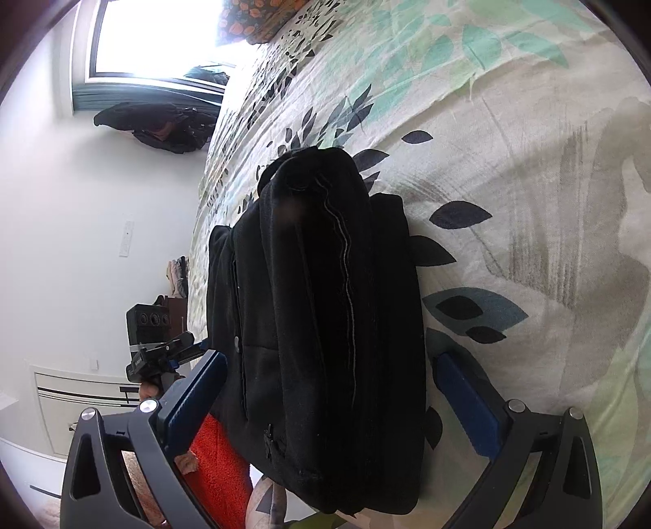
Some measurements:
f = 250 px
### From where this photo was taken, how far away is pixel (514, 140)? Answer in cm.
7.7 centimeters

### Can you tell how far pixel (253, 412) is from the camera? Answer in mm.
139 millimeters

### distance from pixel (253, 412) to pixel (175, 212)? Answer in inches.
98.4 inches

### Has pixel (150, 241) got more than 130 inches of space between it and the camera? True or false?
false

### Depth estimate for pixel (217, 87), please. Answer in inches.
81.0 inches

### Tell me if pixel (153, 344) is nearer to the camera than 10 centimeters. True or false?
false

